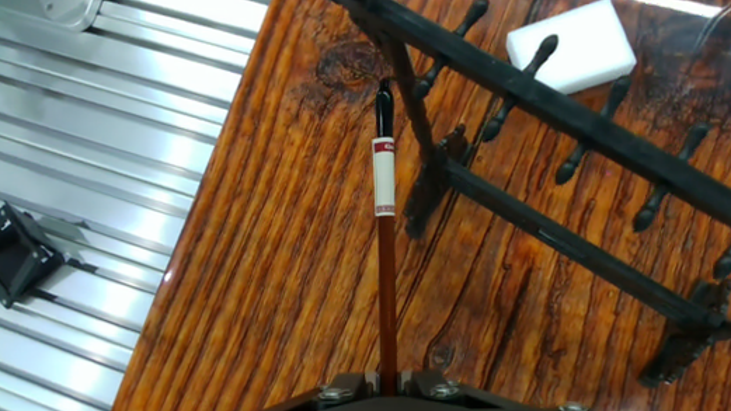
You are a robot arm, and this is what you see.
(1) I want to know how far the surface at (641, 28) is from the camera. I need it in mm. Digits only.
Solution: 611
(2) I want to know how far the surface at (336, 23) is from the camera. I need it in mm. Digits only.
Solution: 668
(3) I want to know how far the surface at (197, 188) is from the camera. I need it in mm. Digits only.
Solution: 654
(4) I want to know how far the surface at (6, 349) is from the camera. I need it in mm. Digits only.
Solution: 653
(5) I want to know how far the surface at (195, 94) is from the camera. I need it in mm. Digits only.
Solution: 677
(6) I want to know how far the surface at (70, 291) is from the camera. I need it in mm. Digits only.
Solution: 654
